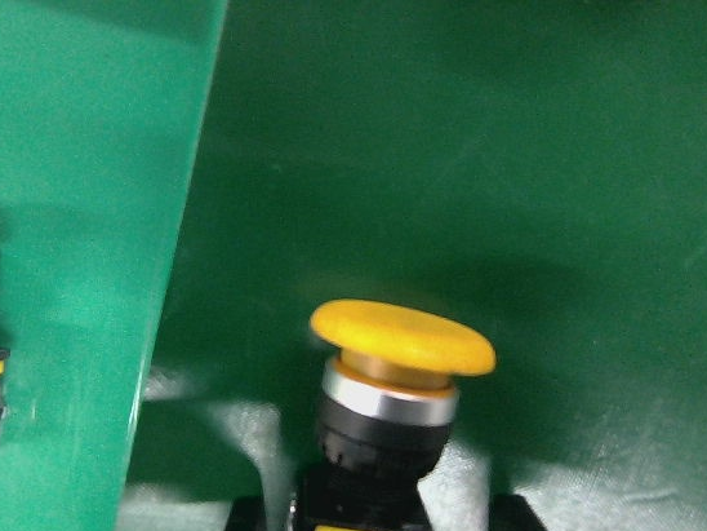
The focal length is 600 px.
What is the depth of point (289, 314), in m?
0.14
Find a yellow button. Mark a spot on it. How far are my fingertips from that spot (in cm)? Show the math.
Where the fingertips would meet: at (377, 526), depth ≈ 16.0 cm
Yellow button: at (412, 339), depth ≈ 12.2 cm
Ahead = object depth − fingertip depth = 12.2 − 16.0 = -3.8 cm
Right of the fingertips ≈ 0.4 cm
Down from the fingertips ≈ -5.2 cm
Total distance = √(ahead² + right² + down²) = √((-3.8)² + 0.4² + (-5.2)²) = 6.5 cm
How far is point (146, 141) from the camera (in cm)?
20.1
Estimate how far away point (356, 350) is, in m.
0.13
